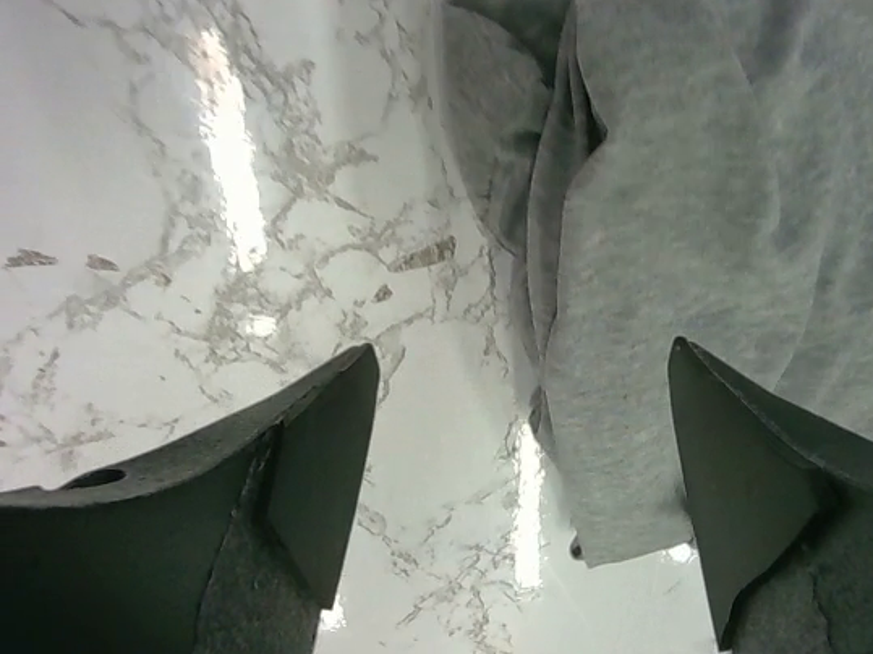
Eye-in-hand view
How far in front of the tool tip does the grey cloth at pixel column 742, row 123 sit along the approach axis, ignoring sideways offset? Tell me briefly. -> 6.9 cm or so.
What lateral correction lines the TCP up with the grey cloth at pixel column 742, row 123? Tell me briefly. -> From here, 6.3 cm right.
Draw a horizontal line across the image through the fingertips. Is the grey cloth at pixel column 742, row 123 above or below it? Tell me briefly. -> In the image, the grey cloth at pixel column 742, row 123 is above the fingertips.
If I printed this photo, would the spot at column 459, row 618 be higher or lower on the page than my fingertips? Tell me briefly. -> The spot at column 459, row 618 is lower in the photo.
